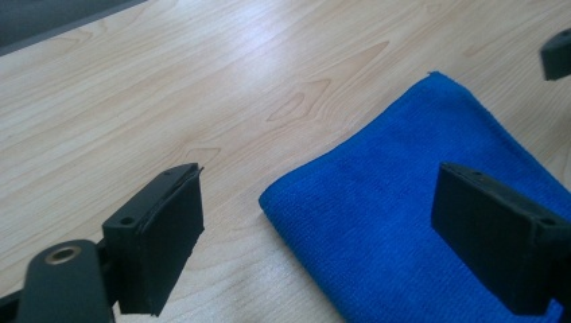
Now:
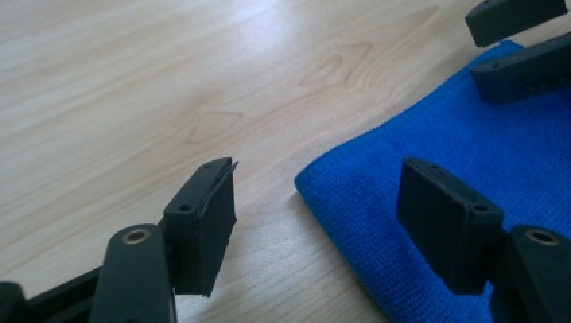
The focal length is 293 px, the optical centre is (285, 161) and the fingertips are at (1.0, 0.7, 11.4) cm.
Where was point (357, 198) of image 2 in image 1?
[303, 213]
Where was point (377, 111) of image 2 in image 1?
[333, 137]
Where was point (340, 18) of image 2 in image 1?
[303, 59]
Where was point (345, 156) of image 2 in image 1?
[295, 180]
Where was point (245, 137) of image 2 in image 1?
[223, 168]
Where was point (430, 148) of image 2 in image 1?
[372, 167]
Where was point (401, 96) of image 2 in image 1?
[354, 123]
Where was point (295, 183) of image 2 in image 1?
[259, 203]
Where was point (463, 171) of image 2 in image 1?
[402, 183]
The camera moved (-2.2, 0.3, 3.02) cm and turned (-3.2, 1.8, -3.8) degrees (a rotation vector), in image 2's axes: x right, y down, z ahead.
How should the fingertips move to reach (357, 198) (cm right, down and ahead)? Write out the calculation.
Same point in image 1: (303, 213)
Lens distortion: small
Corrected for the turn = (303, 213) rotated by (3.2, -1.8, 3.8) degrees = (291, 197)
Parallax in x = 291 - 357 = -66 px
Pixels from centre = 291 - 285 = 6 px
Depth = (focal length · move right - pixels from centre · move ahead) / parallax = (293 · (-2.2) - 6 · 3.02) / (-66) = (-644.6 - 18.12) / (-66) = -662.72 / (-66) = 10.0 cm
Right of the camera = (x - centre x) · depth / focal length = (357 - 285) · 10.0 / 293 = 2.5 cm
Down from the camera = (y - centre y) · depth / focal length = (198 - 161) · 10.0 / 293 = 1.3 cm
Offset = (right, down, depth) - fingertips = (2.5, 1.3, 10.0) - (1.0, 0.7, 11.4) = (1.5, 0.6, -1.4) cm
Is that point where the fingertips would close? yes
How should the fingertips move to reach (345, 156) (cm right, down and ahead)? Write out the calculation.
Same point in image 1: (295, 180)
Lens distortion: small
Corrected for the turn = (295, 180) rotated by (3.2, -1.8, 3.8) degrees = (285, 164)
Parallax in x = 285 - 345 = -60 px
Pixels from centre = 285 - 285 = 0 px
Depth = (focal length · move right - pixels from centre · move ahead) / parallax = (293 · (-2.2) - 0 · 3.02) / (-60) = (-644.6 - 0) / (-60) = -644.6 / (-60) = 10.7 cm
Right of the camera = (x - centre x) · depth / focal length = (345 - 285) · 10.7 / 293 = 2.2 cm
Down from the camera = (y - centre y) · depth / focal length = (156 - 161) · 10.7 / 293 = -0.2 cm
Offset = (right, down, depth) - fingertips = (2.2, -0.2, 10.7) - (1.0, 0.7, 11.4) = (1.2, -0.9, -0.7) cm
Is that point where the fingertips would close? maybe
